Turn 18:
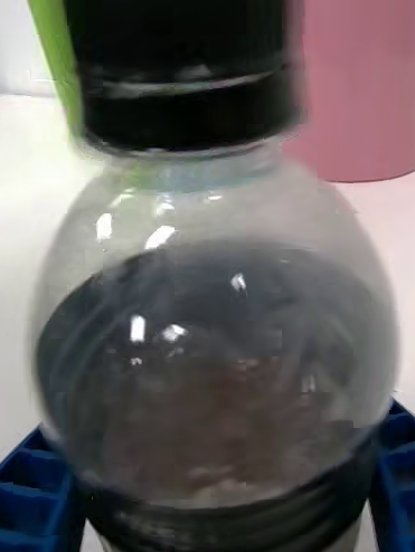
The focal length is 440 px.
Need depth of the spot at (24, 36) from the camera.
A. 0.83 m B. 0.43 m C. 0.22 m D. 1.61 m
A.
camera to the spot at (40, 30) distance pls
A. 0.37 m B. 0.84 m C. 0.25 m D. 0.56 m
D.
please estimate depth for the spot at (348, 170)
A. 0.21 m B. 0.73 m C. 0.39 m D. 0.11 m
C.
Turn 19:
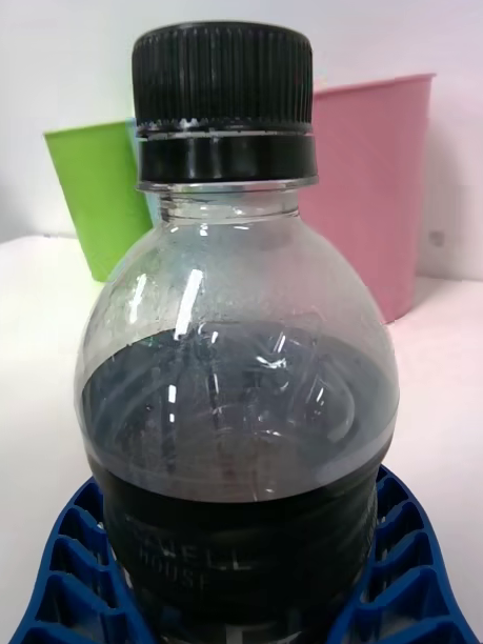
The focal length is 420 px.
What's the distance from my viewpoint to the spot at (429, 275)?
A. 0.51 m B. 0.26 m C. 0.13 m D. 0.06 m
A.
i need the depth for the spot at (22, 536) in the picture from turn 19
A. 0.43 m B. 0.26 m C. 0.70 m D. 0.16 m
B.
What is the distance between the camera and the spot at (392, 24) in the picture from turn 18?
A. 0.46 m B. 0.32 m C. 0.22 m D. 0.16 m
B.
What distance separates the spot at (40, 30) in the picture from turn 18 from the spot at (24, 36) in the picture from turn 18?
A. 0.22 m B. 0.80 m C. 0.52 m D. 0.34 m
D.
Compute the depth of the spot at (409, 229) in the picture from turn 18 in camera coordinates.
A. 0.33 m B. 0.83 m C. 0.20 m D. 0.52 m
A.
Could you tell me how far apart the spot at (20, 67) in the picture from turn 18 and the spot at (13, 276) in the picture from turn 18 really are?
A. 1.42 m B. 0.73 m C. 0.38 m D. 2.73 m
B.
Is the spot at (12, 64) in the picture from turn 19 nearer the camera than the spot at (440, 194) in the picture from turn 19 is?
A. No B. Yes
A.
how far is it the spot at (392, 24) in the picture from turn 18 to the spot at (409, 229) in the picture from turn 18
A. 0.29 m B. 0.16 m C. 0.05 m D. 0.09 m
B.
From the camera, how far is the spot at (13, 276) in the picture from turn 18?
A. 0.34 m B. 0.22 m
A.
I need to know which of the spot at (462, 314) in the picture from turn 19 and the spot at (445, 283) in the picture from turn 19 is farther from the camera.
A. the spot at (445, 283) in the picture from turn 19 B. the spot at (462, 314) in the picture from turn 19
A.
